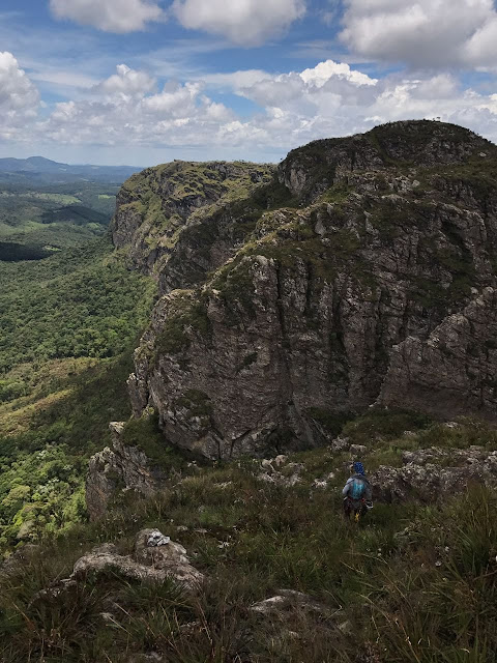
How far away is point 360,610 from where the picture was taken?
5996mm

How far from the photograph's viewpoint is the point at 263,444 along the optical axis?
39.0 meters

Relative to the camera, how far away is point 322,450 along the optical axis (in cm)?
2919

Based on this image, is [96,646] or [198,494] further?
[198,494]

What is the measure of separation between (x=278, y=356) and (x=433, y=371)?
47.7ft

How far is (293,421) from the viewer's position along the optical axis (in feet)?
132

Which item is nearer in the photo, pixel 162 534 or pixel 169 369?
pixel 162 534

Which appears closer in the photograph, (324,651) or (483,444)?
(324,651)

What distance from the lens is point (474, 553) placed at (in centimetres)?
586

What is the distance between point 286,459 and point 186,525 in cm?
1608

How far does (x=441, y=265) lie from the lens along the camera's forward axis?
38.0 metres

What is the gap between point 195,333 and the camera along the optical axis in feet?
134

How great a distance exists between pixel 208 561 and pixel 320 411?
3063 cm

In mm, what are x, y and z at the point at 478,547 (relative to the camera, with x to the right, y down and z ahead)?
(3527, 3305, 5898)

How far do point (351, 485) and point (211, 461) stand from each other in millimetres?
28472

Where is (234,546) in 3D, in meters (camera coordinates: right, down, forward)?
(-0.36, 5.54, 9.94)

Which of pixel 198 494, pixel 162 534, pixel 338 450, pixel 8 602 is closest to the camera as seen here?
pixel 8 602

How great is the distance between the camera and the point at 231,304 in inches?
1563

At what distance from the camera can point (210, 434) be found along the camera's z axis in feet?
128

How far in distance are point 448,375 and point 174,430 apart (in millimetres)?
26393

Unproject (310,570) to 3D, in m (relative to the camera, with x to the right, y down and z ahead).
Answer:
(1.30, 5.02, 8.10)

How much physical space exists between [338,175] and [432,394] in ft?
156

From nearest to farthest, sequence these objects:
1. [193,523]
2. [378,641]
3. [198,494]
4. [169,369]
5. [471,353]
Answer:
1. [378,641]
2. [193,523]
3. [198,494]
4. [471,353]
5. [169,369]
